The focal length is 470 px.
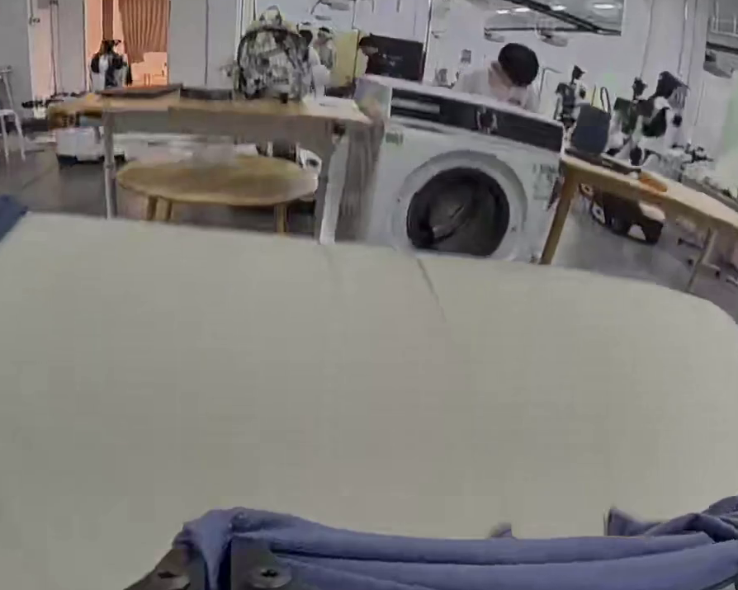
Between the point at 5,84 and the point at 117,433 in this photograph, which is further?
the point at 5,84

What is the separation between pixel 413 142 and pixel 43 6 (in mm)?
5751

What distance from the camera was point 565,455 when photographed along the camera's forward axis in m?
0.488

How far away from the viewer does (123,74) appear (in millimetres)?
2951

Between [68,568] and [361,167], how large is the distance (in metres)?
1.439

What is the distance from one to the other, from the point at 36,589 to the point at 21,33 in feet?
20.398

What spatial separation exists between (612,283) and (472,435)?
0.733 meters

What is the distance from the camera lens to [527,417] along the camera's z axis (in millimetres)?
529

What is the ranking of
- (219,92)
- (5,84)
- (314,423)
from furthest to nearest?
1. (5,84)
2. (219,92)
3. (314,423)

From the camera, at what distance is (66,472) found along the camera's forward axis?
0.978ft

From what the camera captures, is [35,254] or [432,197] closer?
[35,254]

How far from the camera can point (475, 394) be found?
546 mm

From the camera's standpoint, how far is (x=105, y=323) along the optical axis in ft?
1.592

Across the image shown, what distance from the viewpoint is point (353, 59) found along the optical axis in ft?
23.488

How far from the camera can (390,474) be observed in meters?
0.406

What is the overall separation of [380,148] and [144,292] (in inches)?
38.07

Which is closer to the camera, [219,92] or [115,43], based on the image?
[219,92]

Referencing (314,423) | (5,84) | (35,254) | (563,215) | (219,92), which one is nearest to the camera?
(314,423)

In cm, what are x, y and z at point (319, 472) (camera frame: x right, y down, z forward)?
(-3.8, 15.2, 38.7)

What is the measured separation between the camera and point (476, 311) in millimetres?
741

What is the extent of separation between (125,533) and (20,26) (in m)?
6.212

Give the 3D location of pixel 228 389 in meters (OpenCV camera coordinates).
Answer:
(-0.138, 0.095, 0.448)

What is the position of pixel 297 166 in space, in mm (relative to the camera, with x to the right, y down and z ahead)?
(-271, -528, 1881)
